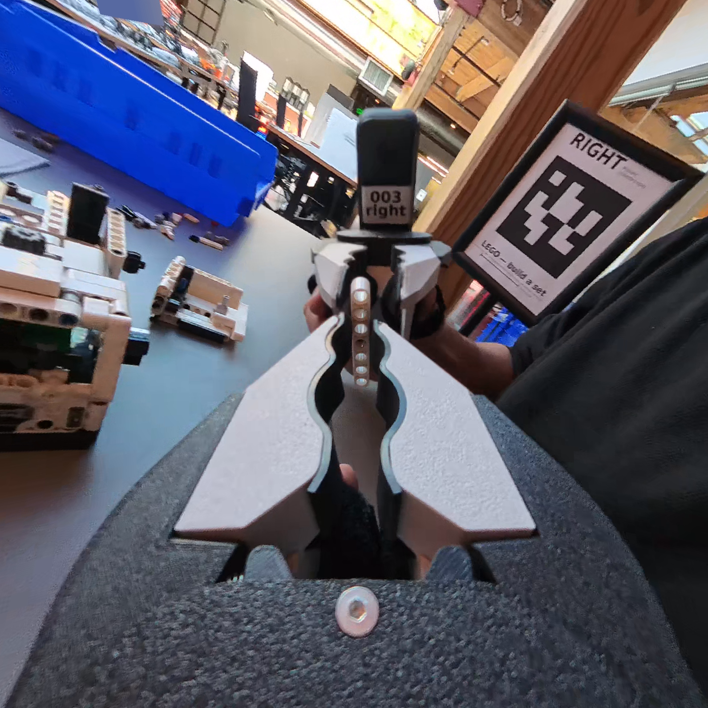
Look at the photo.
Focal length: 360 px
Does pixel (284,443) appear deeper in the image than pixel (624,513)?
nope
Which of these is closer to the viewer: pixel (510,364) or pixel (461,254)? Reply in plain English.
Comparing how far pixel (510,364) and pixel (461,254) are from the camera, the nearer is pixel (510,364).
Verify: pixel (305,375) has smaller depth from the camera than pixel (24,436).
yep
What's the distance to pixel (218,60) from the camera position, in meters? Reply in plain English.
Relative to the camera, pixel (218,60) sits at a depth of 4.068 m.
